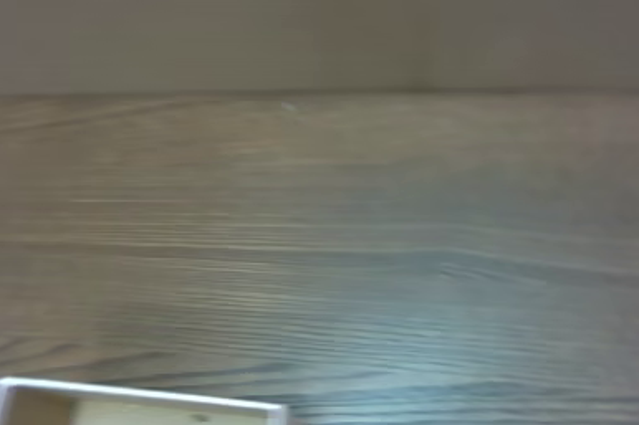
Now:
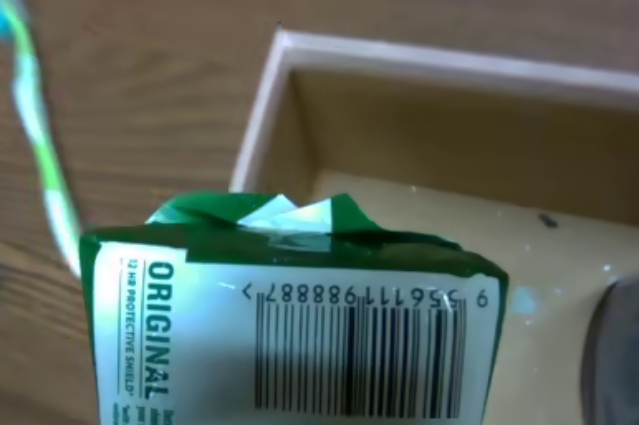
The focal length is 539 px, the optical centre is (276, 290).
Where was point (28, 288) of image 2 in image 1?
out of view
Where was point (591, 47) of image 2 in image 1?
[216, 303]
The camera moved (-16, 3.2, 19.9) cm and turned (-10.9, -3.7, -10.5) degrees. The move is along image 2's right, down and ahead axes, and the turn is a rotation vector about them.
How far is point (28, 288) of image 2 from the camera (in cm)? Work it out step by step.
In image 1: out of view, so can't triangulate
Estimated depth ≈ 27.9 cm
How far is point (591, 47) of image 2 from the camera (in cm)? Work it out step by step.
In image 1: (216, 303)
Lens distortion: small
Without the rotation = (216, 303) rotated by (10.9, 3.7, 10.5) degrees = (258, 192)
Parallax in x = 258 - 591 = -333 px
Pixels from centre = 258 - 276 = -18 px
Depth = (focal length × move right - pixels from centre × move ahead) / parallax = (539 × (-16) - (-18) × 19.9) / (-333) = (-8624 - (-358.2)) / (-333) = -8265.8 / (-333) = 24.8 cm
